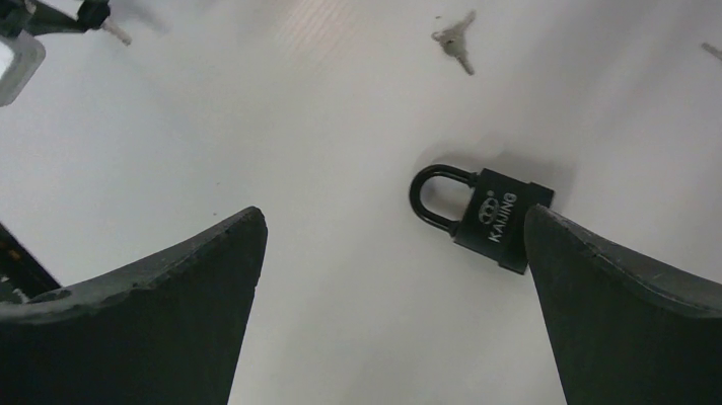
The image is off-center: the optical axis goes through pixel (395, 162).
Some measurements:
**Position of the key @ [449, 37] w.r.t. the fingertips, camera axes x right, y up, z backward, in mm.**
41, 111, -175

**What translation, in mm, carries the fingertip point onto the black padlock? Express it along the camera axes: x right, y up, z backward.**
59, -24, -122

